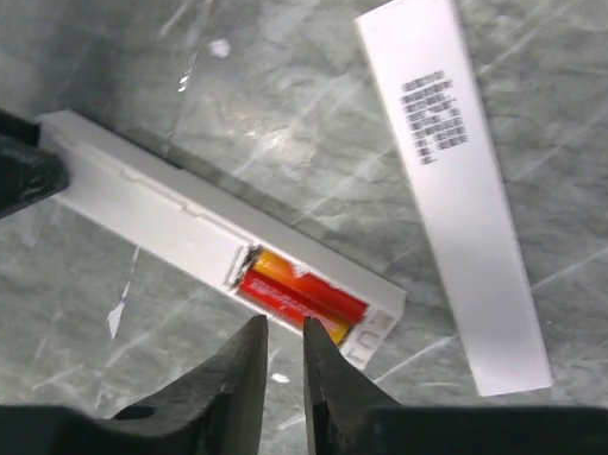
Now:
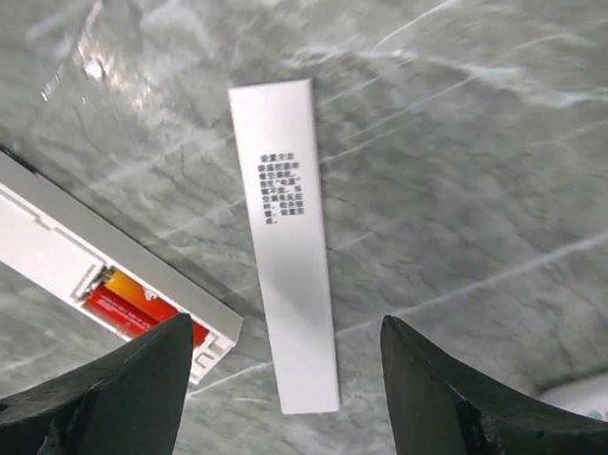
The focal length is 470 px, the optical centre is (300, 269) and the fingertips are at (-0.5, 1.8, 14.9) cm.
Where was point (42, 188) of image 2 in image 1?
[188, 180]
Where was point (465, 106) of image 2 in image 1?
out of view
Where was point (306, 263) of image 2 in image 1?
[479, 203]
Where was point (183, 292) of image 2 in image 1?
[336, 265]
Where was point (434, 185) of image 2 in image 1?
out of view
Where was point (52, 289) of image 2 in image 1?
[210, 281]
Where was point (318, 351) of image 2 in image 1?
[514, 313]
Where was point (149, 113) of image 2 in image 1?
[279, 76]
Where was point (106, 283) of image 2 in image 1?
[255, 265]
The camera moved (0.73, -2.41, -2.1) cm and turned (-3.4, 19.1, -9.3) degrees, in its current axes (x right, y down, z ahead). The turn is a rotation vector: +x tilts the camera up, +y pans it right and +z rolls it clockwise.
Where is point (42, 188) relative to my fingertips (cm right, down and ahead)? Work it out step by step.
In image 1: (188, 180)
Lens distortion: small
With the camera's turn undone = (188, 180) rotated by (3.4, -19.1, 9.3) degrees = (20, 101)
Disparity in y = 101 - 188 = -87 px
Pixels from centre = 101 - 269 = -168 px
Depth = (focal length · move down - pixels from centre · move ahead) / disparity = (470 · (-2.41) - (-168) · (-2.1)) / (-87) = (-1132.7 - 352.8) / (-87) = -1485.5 / (-87) = 17.1 cm
Right of the camera = (x - centre x) · depth / focal length = (42 - 300) · 17.1 / 470 = -9.4 cm
Down from the camera = (y - centre y) · depth / focal length = (188 - 269) · 17.1 / 470 = -2.9 cm
Offset = (right, down, depth) - fingertips = (-9.4, -2.9, 17.1) - (-0.5, 1.8, 14.9) = (-8.9, -4.7, 2.2) cm
If I closed now, would that point be between the fingertips? no
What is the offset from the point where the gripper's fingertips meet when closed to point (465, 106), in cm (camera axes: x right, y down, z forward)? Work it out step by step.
In image 1: out of view, so can't triangulate
Depth ≈ 16.4 cm
Right of the camera = (x - centre x) · depth / focal length = (465 - 300) · 16.4 / 470 = 5.8 cm
Down from the camera = (y - centre y) · depth / focal length = (106 - 269) · 16.4 / 470 = -5.7 cm
Offset = (right, down, depth) - fingertips = (5.8, -5.7, 16.4) - (-0.5, 1.8, 14.9) = (6.3, -7.5, 1.5) cm
If I closed now, would that point be between the fingertips? no
